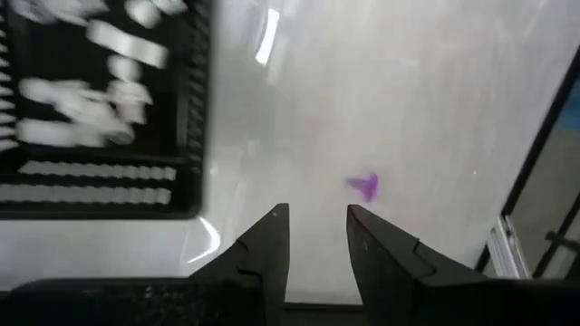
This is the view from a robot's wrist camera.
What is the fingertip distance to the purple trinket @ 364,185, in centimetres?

The fingertips are 13.4 cm from the purple trinket @ 364,185.

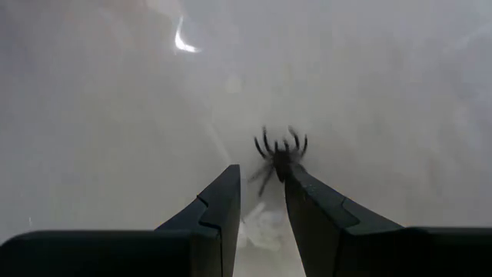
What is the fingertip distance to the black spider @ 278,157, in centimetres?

The fingertips are 1.6 cm from the black spider @ 278,157.

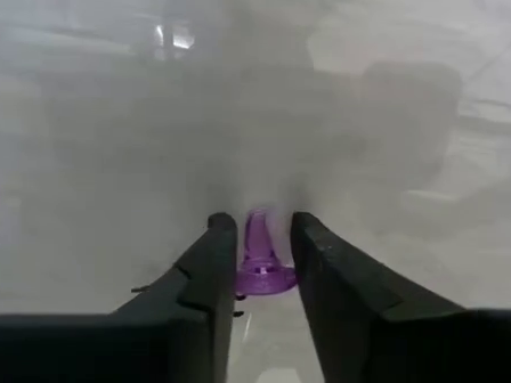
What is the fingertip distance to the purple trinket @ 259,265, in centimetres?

The fingertips are 0.9 cm from the purple trinket @ 259,265.

